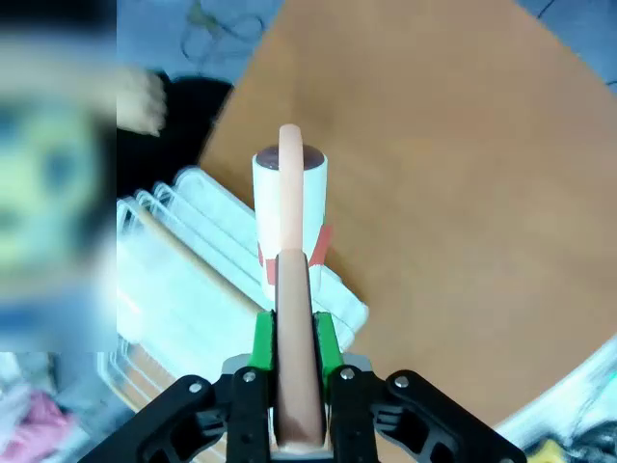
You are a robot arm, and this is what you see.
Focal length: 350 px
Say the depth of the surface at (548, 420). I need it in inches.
18.4 in

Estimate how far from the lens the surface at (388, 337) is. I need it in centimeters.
46.0 cm

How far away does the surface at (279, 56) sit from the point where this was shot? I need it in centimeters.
37.5 cm

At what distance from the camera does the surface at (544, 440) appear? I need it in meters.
0.485 m

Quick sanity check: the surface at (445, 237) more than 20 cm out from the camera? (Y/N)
Y

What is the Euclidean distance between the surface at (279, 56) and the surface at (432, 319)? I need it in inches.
14.8 in

